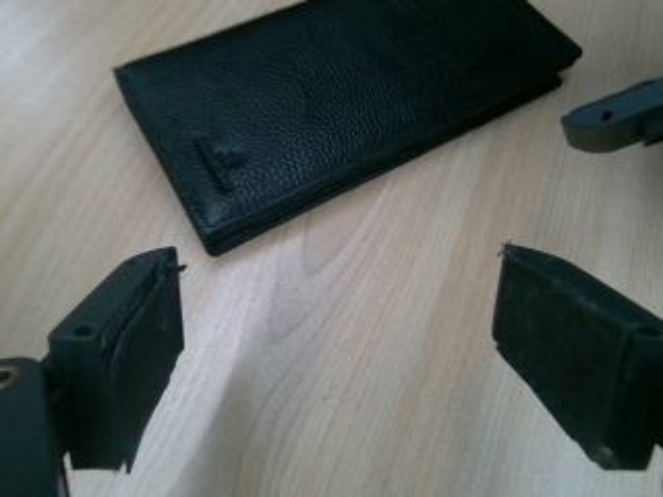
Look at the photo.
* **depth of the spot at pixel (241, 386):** 14.8 cm
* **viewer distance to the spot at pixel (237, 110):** 17.6 cm
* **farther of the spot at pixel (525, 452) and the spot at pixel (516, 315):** The spot at pixel (525, 452)
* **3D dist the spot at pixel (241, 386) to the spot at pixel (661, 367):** 11.5 cm
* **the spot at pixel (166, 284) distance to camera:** 8.4 cm
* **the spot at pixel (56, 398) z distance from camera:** 6.0 cm
